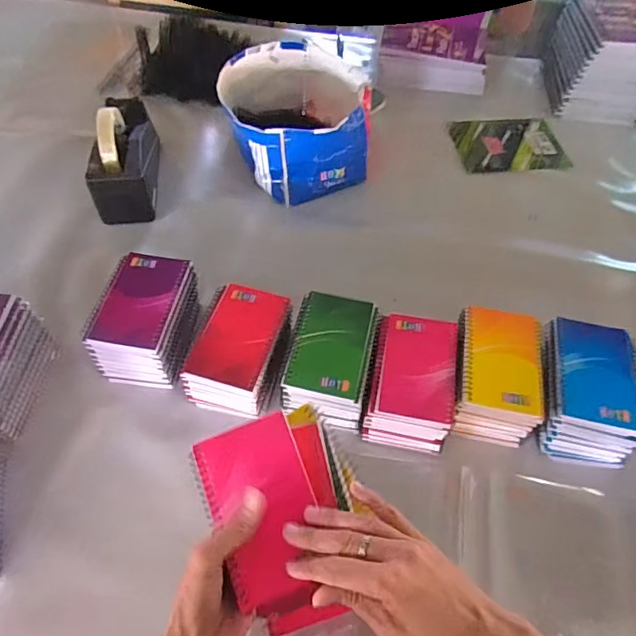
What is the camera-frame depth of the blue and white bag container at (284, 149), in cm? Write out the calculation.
Edge pixels: (292, 41), (292, 205)
True span across the view ≈ 26.9 cm
Span in pixels = 205 − 41 = 164 px
Focal length ≈ 500 px
Depth = focal length × true span ÷ span in pixels = 500 × 26.9 ÷ 164 = 82.0 cm
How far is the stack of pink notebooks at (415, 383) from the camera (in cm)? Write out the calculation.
Edge pixels: (425, 318), (403, 448)
True span across the view ≈ 15.9 cm
Span in pixels = √((425 − 403)² + (448 − 318)²) = 132 px
Depth = focal length × true span ÷ span in pixels = 500 × 15.9 ÷ 132 = 60.2 cm
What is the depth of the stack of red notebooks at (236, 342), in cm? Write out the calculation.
Edge pixels: (257, 289), (218, 411)
True span across the view ≈ 15.7 cm
Span in pixels = √((257 − 218)² + (411 − 289)²) = 128 px
Depth = focal length × true span ÷ span in pixels = 500 × 15.7 ÷ 128 = 61.3 cm
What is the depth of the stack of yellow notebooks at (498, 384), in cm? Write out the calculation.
Edge pixels: (505, 311), (496, 444)
True span across the view ≈ 16.0 cm
Span in pixels = √((505 − 496)² + (444 − 311)²) = 133 px
Depth = focal length × true span ÷ span in pixels = 500 × 16.0 ÷ 133 = 60.2 cm
